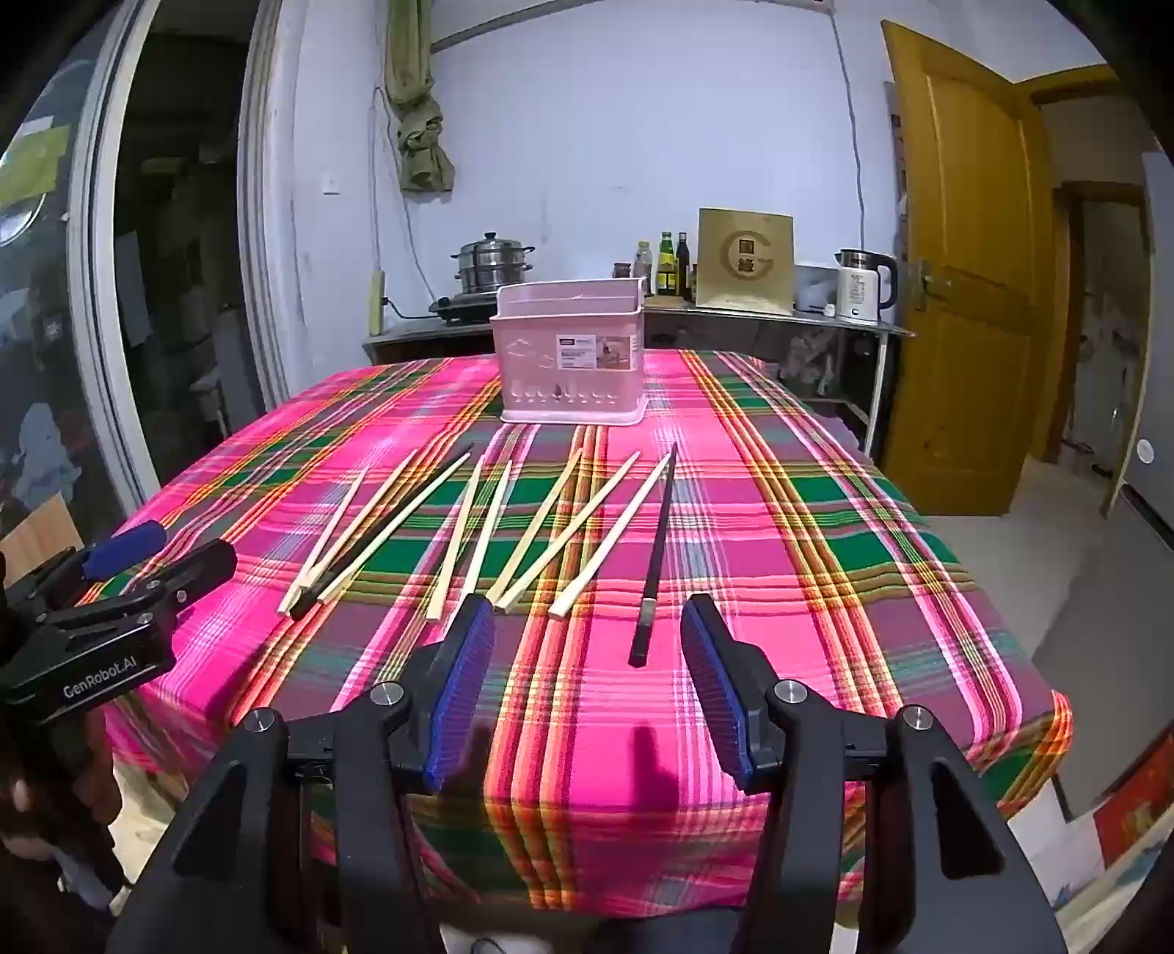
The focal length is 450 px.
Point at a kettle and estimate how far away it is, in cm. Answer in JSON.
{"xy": [858, 286], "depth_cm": 107.4}
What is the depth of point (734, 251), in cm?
111.9
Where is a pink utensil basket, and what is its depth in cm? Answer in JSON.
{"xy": [569, 343], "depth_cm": 40.8}
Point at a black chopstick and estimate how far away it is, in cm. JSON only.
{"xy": [360, 544], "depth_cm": 27.1}
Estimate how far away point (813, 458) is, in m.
0.35
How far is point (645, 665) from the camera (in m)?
0.18
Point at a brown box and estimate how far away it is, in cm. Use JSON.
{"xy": [743, 249], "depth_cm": 110.9}
